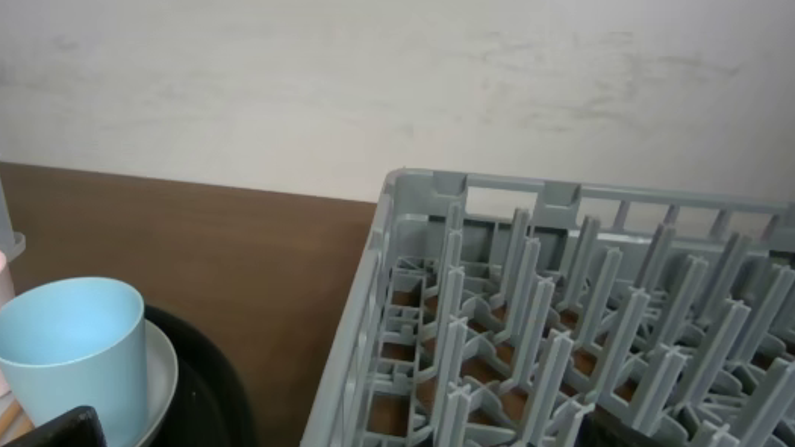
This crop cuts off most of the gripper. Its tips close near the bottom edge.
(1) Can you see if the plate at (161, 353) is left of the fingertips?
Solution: yes
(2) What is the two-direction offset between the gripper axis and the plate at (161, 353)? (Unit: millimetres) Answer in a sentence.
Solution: Shift 122 millimetres left and 131 millimetres down.
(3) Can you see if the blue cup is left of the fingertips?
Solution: yes
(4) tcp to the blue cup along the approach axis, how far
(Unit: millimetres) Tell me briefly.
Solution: About 170 millimetres.
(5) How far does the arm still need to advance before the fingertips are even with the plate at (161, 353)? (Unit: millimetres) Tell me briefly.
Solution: About 206 millimetres.
